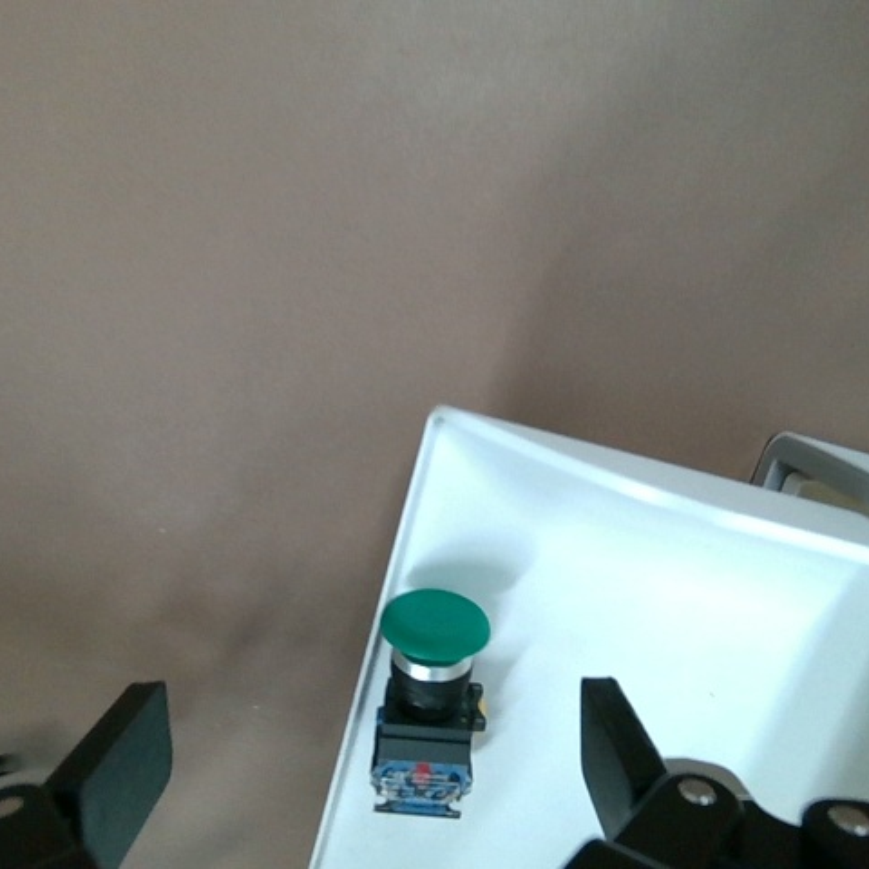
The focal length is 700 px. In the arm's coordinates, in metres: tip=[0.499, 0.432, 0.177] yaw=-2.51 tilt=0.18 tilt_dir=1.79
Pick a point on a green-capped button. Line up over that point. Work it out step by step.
Green-capped button: pixel (435, 625)
Where the gripper would land: (405, 535)
Gap right in the image ≈ 0.010 m
Gap up in the image ≈ -0.025 m
Image right, in the arm's axes = (cos(yaw), sin(yaw)) = (cos(-2.51), sin(-2.51)) = (-0.807, -0.590)
Image up, in the arm's axes = (-sin(yaw), cos(yaw)) = (0.590, -0.807)
Move = gap right × image right + gap up × image up = 0.010 × (-0.807, -0.590) + (-0.025) × (0.590, -0.807) = (-0.023, 0.014) m
New position = tip + move = (0.499, 0.432) + (-0.023, 0.014) = (0.476, 0.446) m
Length of the move = √((-0.023)² + 0.014²) = 0.027 m
Lined up already (within 0.02 m)? 0.027 ≥ 0.02, so no
